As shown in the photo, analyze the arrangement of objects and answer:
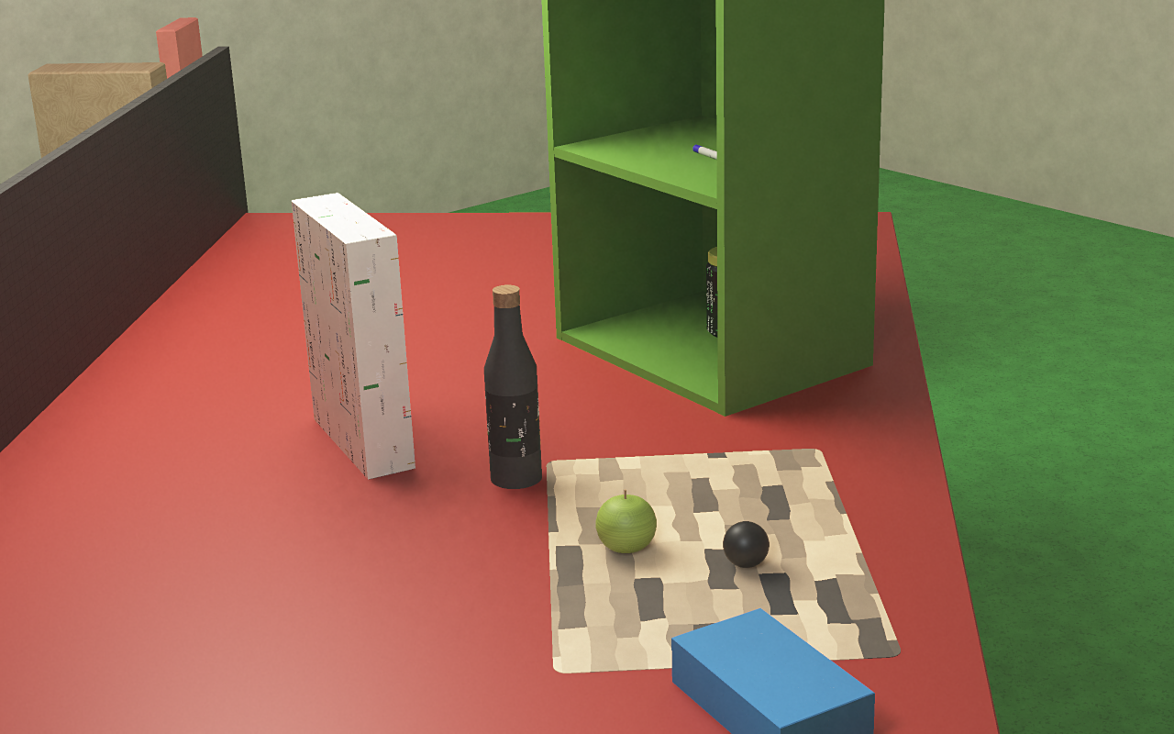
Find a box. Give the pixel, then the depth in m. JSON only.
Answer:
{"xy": [355, 332], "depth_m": 1.869}

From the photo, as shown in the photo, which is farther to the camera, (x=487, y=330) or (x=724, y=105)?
(x=487, y=330)

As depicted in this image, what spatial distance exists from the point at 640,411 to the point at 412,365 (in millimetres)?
355

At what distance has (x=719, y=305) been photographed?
2024mm

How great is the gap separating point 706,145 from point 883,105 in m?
3.67

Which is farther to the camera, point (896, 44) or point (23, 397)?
point (896, 44)

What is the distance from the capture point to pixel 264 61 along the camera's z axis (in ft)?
16.10

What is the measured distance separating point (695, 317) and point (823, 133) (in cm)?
41.7

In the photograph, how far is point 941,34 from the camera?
545.6 centimetres

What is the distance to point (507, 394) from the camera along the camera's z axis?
1857mm

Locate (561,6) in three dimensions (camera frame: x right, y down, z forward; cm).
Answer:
(-3.3, -47.0, 217.4)

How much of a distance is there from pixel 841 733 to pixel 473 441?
0.75 metres

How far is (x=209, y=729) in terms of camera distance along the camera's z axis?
147.3 cm

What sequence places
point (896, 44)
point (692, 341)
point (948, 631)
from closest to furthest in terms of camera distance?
point (948, 631)
point (692, 341)
point (896, 44)

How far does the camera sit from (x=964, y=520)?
10.972ft

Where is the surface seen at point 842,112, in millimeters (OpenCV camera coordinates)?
(313, -312, 2042)

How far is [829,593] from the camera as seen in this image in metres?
1.66

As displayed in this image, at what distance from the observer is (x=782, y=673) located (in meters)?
1.44
